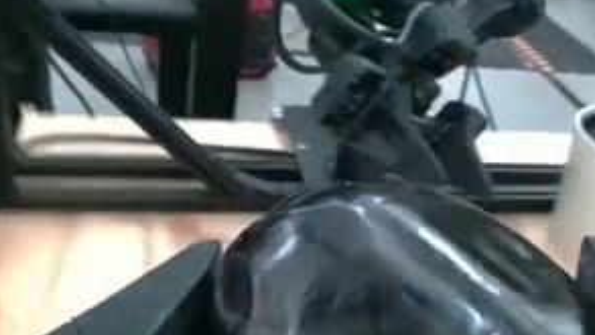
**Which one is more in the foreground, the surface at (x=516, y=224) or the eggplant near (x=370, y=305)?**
The eggplant near (x=370, y=305).

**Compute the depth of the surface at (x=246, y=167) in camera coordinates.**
About 67.6 cm.

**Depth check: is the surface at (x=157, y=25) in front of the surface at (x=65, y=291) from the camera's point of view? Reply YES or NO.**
NO.

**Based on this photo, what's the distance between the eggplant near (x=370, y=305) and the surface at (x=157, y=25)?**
About 76.5 cm.

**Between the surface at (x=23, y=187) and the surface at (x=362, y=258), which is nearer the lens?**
The surface at (x=362, y=258).

